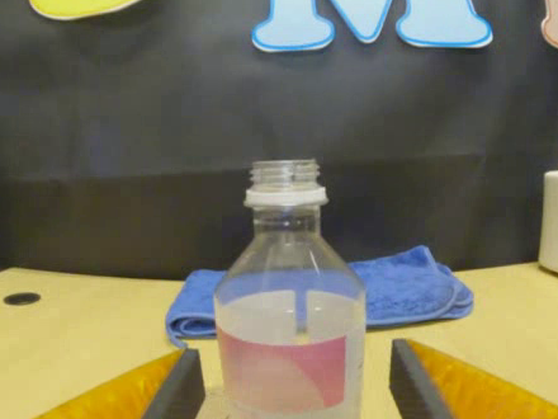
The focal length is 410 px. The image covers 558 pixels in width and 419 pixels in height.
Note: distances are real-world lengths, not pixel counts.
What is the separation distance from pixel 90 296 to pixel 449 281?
49.9 cm

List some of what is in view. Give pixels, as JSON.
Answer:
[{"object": "clear plastic half-full water bottle", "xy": [288, 368]}]

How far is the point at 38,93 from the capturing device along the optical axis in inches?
21.94

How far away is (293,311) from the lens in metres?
0.139

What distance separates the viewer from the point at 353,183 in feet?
1.842

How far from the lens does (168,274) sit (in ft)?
2.022

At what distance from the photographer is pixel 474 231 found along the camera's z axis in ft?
1.901

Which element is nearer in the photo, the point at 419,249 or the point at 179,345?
the point at 179,345

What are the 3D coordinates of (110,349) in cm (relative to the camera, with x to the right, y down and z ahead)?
(-17.7, 17.2, 38.2)

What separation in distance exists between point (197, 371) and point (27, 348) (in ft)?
1.134

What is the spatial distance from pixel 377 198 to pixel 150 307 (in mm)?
358

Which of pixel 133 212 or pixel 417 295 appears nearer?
pixel 417 295

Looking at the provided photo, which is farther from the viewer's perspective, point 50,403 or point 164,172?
point 164,172

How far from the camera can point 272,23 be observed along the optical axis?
0.521 metres

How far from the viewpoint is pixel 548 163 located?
0.563 metres

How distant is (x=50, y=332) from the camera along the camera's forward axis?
413mm

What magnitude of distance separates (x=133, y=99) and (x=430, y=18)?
1.543 ft

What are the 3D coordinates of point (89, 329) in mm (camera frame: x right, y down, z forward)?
(-227, 169, 433)
